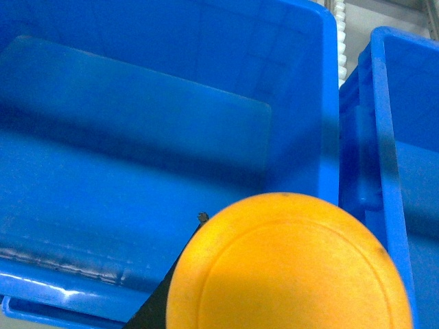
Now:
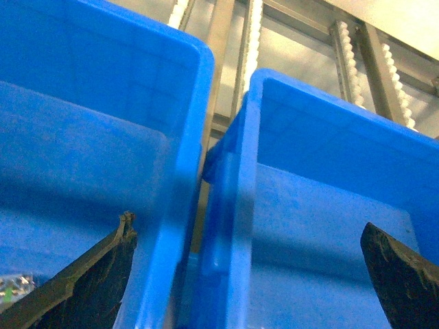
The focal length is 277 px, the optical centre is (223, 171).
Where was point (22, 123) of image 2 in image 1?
[154, 99]
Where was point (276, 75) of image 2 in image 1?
[394, 31]
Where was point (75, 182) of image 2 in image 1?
[199, 147]
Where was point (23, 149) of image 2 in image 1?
[157, 121]
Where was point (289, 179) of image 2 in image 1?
hidden
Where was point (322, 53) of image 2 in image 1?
[408, 21]
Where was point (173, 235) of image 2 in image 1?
[332, 167]
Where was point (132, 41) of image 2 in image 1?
[258, 13]
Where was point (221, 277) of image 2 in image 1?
[366, 212]
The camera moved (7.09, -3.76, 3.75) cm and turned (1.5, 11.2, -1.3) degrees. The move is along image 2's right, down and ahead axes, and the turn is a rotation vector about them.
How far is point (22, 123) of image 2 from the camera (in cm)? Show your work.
Match in image 1: (154, 99)
Lens distortion: small
Without the rotation = (154, 99) rotated by (-1.5, -11.2, 1.3) degrees = (95, 100)
Disparity in x = 95 - 22 = 73 px
Pixels from centre = 95 - 223 = -128 px
Depth = (focal length * move right - pixels from centre * move ahead) / disparity = (277 * 7.09 - (-128) * 3.75) / 73 = (1963.93 - (-480)) / 73 = 2443.93 / 73 = 33.5 cm
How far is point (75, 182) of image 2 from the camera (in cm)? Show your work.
Match in image 1: (199, 147)
Lens distortion: small
Without the rotation = (199, 147) rotated by (-1.5, -11.2, 1.3) degrees = (143, 152)
Disparity in x = 143 - 75 = 68 px
Pixels from centre = 143 - 223 = -80 px
Depth = (focal length * move right - pixels from centre * move ahead) / disparity = (277 * 7.09 - (-80) * 3.75) / 68 = (1963.93 - (-300)) / 68 = 2263.93 / 68 = 33.3 cm
